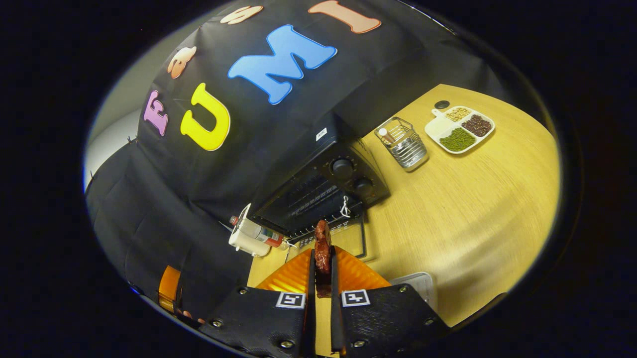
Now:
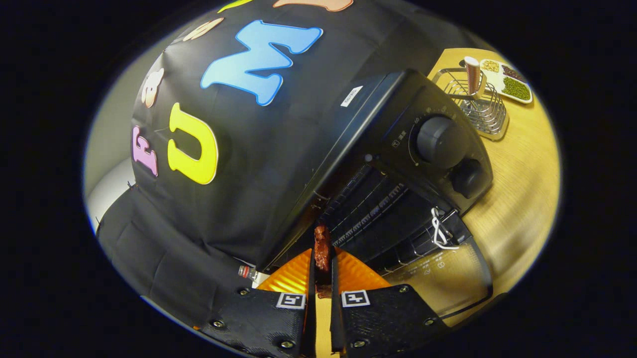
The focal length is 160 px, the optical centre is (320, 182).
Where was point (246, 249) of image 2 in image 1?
[225, 210]
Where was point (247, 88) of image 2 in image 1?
[263, 87]
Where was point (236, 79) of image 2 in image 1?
[257, 77]
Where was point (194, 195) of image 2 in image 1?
[195, 157]
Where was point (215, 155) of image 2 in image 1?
[226, 131]
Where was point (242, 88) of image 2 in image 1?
[260, 86]
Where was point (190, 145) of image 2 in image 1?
[206, 119]
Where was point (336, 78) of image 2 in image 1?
[330, 97]
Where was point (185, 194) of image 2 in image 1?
[187, 156]
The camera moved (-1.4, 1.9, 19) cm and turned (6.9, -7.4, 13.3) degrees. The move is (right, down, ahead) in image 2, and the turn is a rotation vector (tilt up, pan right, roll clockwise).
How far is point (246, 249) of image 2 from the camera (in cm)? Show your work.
In image 1: (225, 210)
Lens distortion: too large to triangulate
Depth by eye: about 73.0 cm
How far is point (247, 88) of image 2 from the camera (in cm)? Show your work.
In image 1: (263, 87)
Lens distortion: too large to triangulate
Depth by eye: about 34.1 cm
